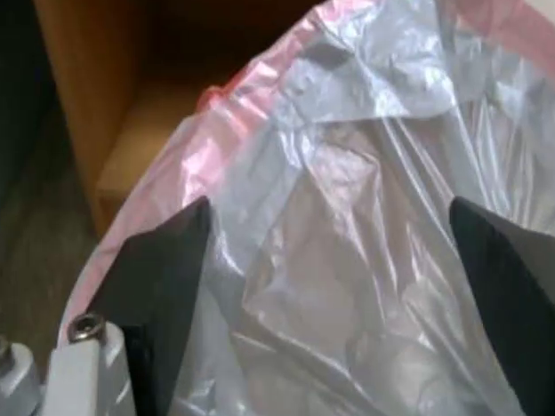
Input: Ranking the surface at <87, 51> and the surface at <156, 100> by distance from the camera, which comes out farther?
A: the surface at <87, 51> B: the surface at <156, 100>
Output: B
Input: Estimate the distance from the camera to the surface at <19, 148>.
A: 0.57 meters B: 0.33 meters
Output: A
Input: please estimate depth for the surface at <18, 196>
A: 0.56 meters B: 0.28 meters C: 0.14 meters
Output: A
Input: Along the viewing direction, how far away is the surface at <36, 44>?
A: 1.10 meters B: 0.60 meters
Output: B
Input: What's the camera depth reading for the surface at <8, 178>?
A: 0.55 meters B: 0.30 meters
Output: A
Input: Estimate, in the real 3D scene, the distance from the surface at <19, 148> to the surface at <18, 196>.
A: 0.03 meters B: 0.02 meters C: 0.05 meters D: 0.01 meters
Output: C
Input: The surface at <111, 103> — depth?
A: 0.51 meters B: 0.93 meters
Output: A
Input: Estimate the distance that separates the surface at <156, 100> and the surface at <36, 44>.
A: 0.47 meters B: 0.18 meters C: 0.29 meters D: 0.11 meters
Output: B
